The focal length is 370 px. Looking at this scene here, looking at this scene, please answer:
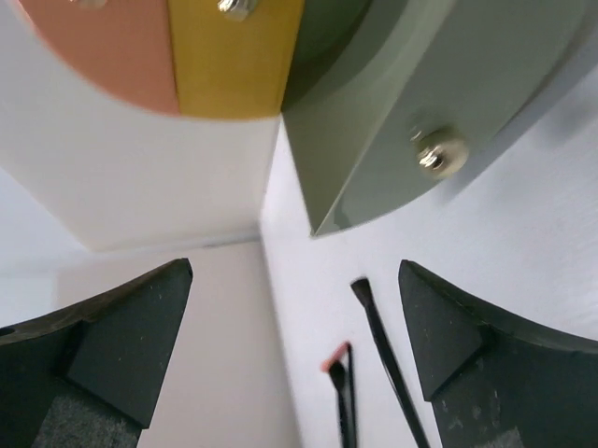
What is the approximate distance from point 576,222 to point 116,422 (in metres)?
0.200

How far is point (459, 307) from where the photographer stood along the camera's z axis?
0.307ft

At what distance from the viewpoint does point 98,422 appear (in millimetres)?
86

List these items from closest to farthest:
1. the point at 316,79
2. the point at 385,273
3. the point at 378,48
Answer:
the point at 378,48 < the point at 316,79 < the point at 385,273

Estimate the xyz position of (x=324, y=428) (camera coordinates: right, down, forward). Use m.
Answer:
(0.030, 0.354, 0.620)

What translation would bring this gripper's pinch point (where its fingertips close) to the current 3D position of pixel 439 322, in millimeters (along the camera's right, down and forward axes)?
(44, 10, -45)

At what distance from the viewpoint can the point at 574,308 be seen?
0.177 m

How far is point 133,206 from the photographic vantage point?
83.8 cm

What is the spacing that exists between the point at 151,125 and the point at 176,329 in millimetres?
583

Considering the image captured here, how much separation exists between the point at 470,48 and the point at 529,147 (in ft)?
0.274

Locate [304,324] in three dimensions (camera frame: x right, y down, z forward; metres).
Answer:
(-0.006, 0.190, 0.677)

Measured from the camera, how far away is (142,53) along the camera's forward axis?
228mm

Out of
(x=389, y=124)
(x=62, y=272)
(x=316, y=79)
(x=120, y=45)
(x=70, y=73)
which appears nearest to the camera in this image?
(x=389, y=124)

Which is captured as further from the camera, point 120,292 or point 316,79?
point 316,79

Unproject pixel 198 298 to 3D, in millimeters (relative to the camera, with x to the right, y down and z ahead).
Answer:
(-296, 210, 996)

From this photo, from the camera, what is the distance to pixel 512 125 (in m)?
0.201

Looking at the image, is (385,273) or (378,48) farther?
(385,273)

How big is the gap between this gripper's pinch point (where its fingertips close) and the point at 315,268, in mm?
431

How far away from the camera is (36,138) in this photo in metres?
0.594

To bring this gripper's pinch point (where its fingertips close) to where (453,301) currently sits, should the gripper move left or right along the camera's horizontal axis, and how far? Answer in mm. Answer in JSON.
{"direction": "right", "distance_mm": 45}

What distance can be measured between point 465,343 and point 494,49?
0.372 feet

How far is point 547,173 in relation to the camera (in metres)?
0.184

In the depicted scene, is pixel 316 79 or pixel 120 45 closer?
pixel 120 45

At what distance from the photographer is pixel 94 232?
89.4 centimetres

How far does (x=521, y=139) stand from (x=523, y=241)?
0.056 meters

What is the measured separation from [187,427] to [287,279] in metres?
0.440

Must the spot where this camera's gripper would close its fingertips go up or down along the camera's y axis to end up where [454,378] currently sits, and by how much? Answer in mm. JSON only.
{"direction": "down", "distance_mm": 22}
